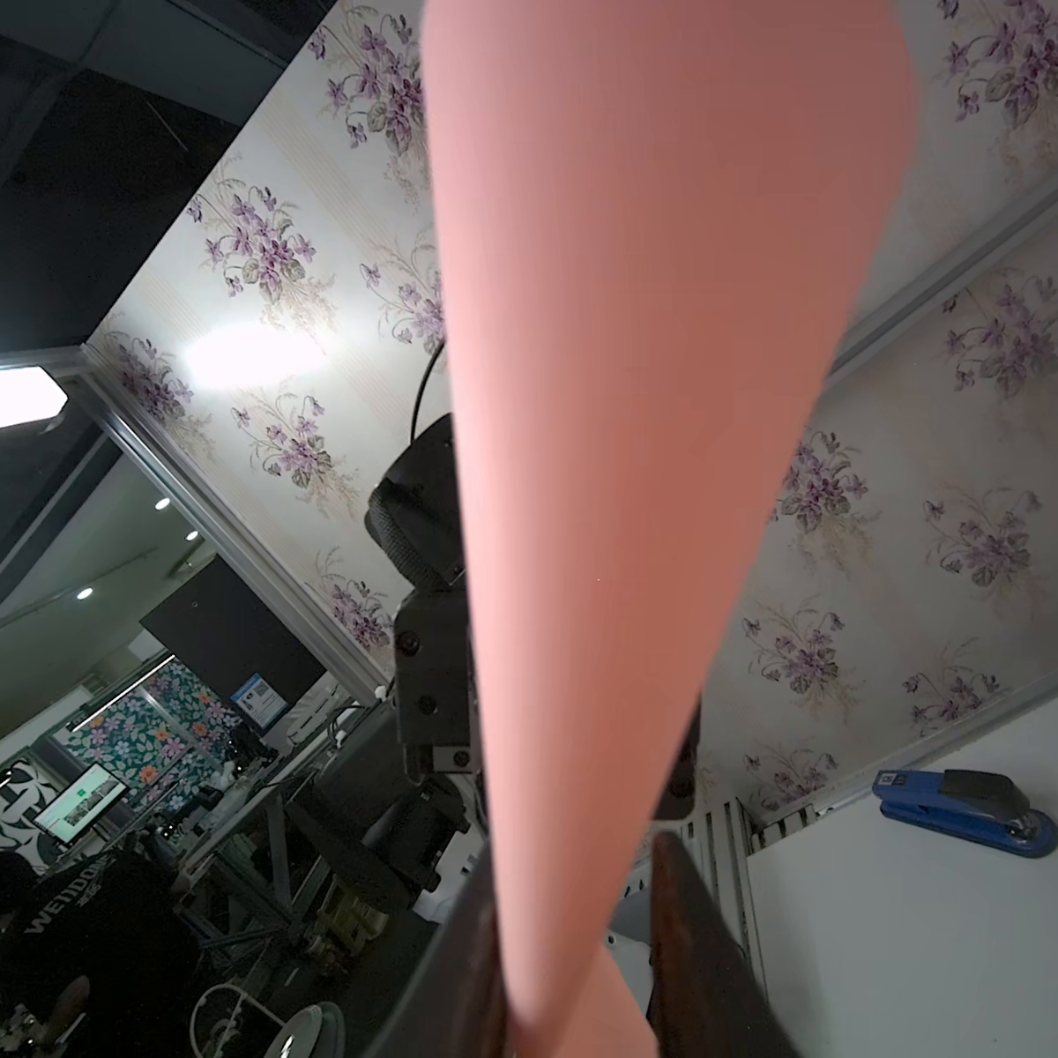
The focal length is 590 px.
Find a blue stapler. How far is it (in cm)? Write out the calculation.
Location: (972, 806)
Edge pixels: (959, 837), (977, 772)
Apparent size = √((977 − 959)² + (837 − 772)²) = 67 px
Physical size ≈ 6.5 cm
Distance = focal length × physical size / apparent size = 590 × 6.5 / 67 = 57.2 cm
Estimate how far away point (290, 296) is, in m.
0.661
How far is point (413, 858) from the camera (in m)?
0.437
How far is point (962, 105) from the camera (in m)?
0.533
